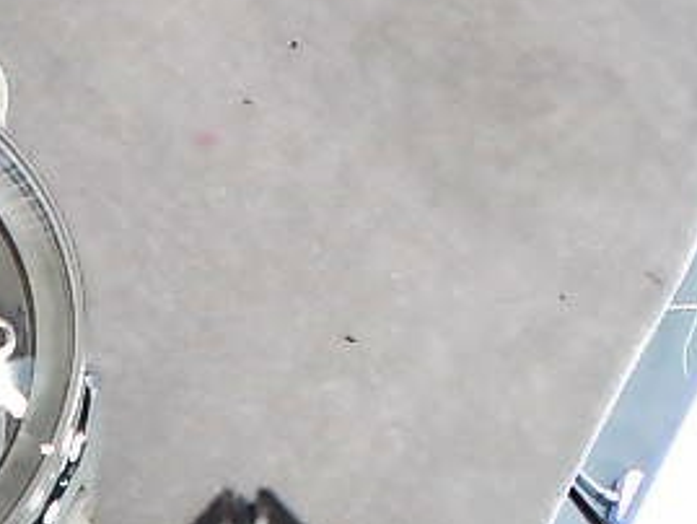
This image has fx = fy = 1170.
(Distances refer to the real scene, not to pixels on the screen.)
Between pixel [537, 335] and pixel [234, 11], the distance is 25.1 centimeters.
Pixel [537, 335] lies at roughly 62.4 centimeters from the camera.
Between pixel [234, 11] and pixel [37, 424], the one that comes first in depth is pixel [37, 424].
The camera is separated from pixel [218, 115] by 63.7 centimeters.
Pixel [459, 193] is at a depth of 65.7 centimeters.
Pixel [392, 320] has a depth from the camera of 60.4 centimeters.
